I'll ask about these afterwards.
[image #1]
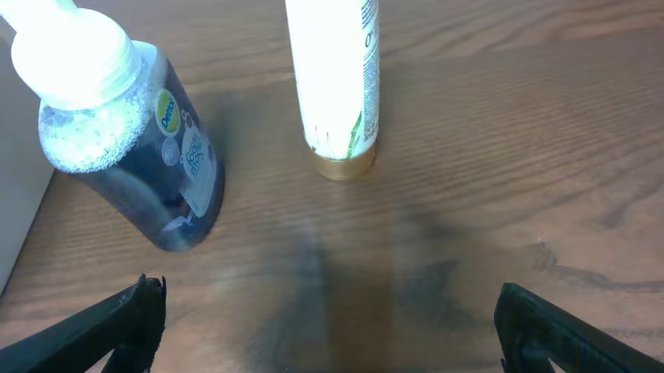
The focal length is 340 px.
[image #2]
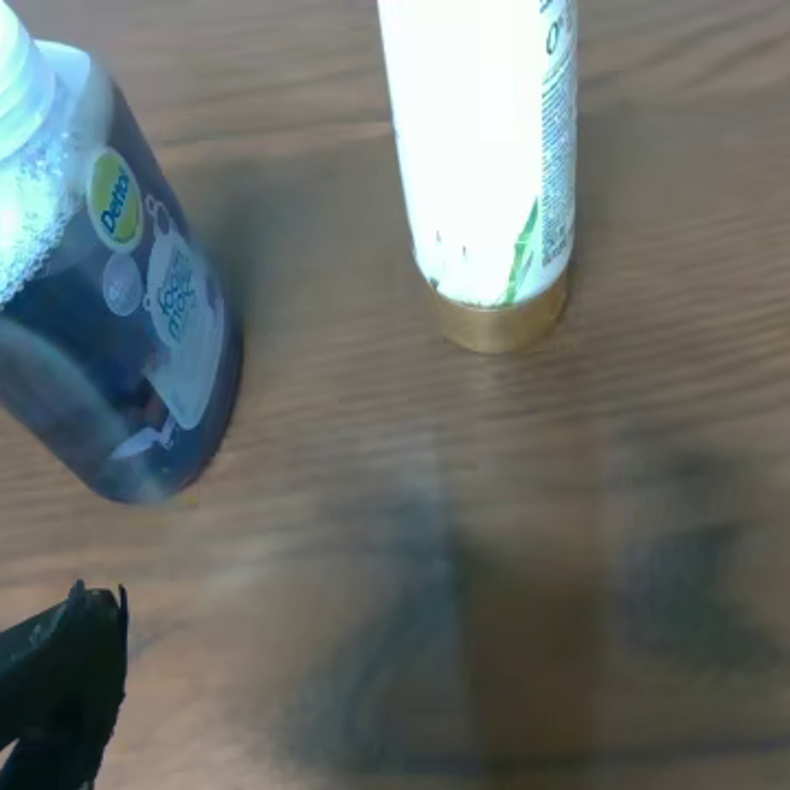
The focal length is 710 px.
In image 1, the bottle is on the left.
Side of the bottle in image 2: left.
